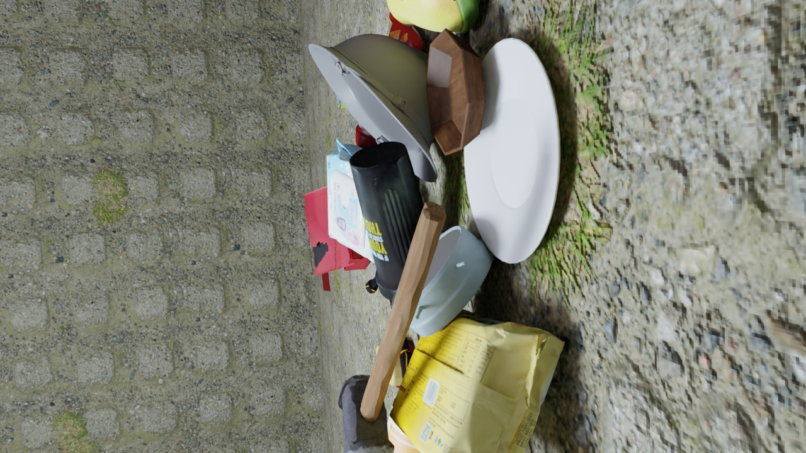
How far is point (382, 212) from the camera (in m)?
0.689
